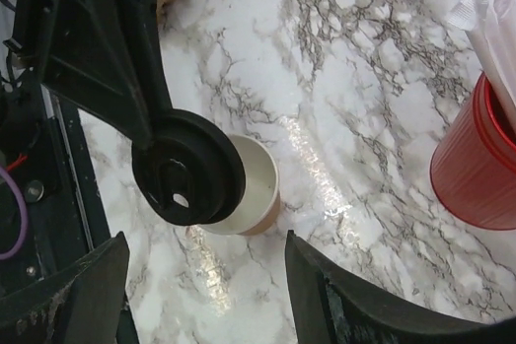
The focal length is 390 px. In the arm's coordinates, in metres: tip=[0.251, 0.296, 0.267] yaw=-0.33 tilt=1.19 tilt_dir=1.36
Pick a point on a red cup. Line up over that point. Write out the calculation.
Red cup: pixel (480, 173)
Spot straight below the gripper: (287, 288)
Offset right in the picture ~ 0.151 m
Offset up in the picture ~ 0.066 m
Picture right, in the arm's axes = (cos(yaw), sin(yaw)) = (cos(-0.33), sin(-0.33)) = (0.946, -0.324)
Picture up, in the arm's axes = (-sin(yaw), cos(yaw)) = (0.324, 0.946)
Move = offset right * picture right + offset up * picture up = 0.151 * (0.946, -0.324) + 0.066 * (0.324, 0.946) = (0.164, 0.014) m
Goal = tip + move = (0.251, 0.296) + (0.164, 0.014) = (0.415, 0.310) m
Distance to move = sqrt(0.164**2 + 0.014**2) = 0.165 m
Lined up already (within 0.02 m)? 0.165 >= 0.02, so no
